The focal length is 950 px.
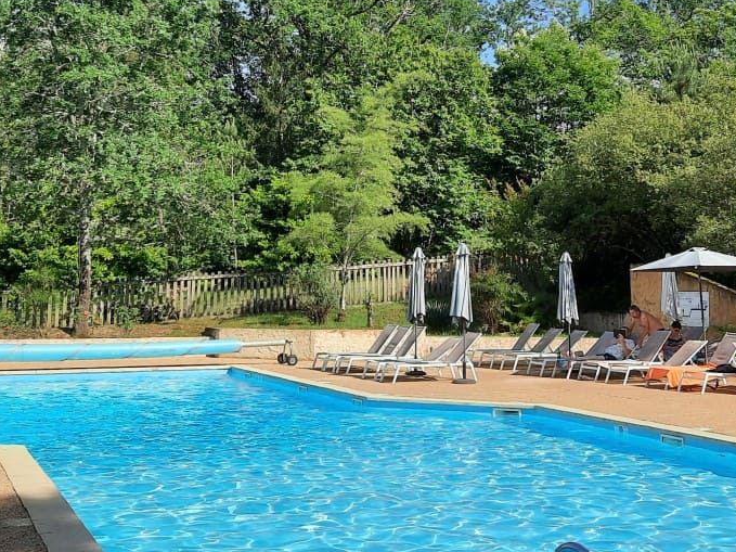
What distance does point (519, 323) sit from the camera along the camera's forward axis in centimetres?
2568

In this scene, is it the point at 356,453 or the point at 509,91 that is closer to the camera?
the point at 356,453

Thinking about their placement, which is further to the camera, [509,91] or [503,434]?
[509,91]

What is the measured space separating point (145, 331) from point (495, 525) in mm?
18346

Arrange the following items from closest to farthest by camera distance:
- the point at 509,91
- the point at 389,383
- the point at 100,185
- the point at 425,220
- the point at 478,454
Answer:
the point at 478,454 < the point at 389,383 < the point at 100,185 < the point at 425,220 < the point at 509,91

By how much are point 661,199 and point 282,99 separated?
16482 millimetres

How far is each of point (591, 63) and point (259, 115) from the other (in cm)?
1288

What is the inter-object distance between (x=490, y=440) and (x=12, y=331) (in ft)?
53.1

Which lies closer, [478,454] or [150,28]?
[478,454]

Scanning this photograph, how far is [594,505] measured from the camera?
30.4 ft

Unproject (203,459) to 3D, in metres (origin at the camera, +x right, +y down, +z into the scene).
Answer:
(-1.97, 2.19, 11.80)

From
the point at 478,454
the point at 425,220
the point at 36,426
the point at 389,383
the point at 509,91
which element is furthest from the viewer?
the point at 509,91

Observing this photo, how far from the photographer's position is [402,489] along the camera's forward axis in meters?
10.00

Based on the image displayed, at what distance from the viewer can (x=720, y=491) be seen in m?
9.60

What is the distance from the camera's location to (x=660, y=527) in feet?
27.9

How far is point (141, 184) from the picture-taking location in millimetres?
23141

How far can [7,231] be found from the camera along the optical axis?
26928 millimetres

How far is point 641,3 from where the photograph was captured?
49.9m

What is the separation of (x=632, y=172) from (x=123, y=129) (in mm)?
13428

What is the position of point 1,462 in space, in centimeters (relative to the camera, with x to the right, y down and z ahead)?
(-352, 178, 953)

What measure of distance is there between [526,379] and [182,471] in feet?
30.5

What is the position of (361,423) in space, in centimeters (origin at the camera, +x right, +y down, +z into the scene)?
(-8, 217, 1442)

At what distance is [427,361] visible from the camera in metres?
18.3
